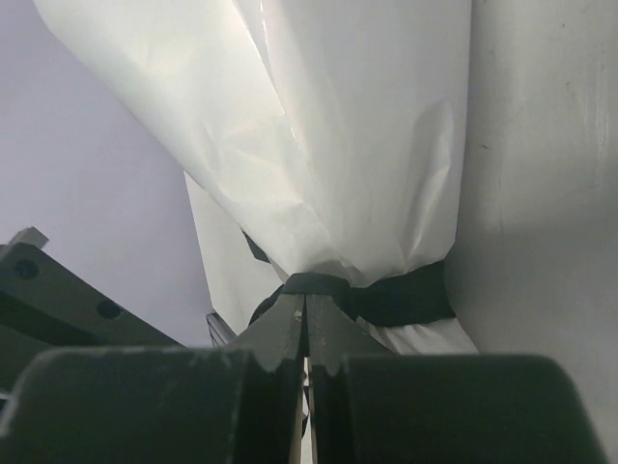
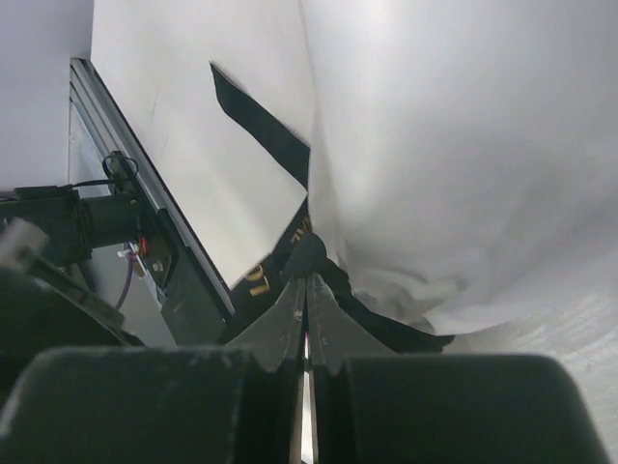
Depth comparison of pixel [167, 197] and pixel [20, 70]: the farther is pixel [20, 70].
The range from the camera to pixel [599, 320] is 0.157 metres.
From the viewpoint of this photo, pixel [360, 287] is 0.176 metres away.
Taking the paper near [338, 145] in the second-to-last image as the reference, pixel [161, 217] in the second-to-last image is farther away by 0.598 metres.
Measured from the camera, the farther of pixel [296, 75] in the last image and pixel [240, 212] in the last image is pixel [240, 212] in the last image.
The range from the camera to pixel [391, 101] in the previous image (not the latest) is 0.102 metres.
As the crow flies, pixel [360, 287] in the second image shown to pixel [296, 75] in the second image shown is 0.158 metres.
